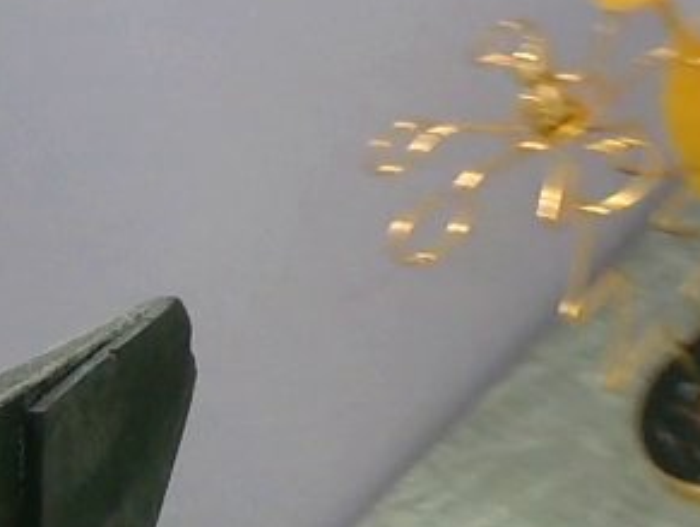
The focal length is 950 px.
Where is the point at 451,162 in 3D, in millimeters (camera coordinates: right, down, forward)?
(88, -88, 816)

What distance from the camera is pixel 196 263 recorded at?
0.759m

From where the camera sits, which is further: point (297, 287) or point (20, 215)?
point (297, 287)

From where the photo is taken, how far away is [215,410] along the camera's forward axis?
2.635ft

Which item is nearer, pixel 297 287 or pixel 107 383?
pixel 107 383

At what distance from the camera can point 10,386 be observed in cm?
10.8

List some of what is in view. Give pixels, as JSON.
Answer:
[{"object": "rack", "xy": [552, 135]}]

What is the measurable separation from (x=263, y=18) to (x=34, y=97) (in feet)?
0.553

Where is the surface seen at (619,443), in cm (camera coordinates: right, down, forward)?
(20.8, 14.0, 72.0)

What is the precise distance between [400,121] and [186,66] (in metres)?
0.180

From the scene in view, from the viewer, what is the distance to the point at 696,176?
61.6 cm

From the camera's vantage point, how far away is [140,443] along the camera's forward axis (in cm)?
13.3

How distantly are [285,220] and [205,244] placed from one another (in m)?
0.064

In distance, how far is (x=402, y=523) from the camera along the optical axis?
0.811 m

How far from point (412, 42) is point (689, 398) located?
0.357m

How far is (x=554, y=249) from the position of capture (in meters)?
0.889

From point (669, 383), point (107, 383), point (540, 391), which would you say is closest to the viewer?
point (107, 383)

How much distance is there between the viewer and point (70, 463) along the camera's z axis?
0.113 meters
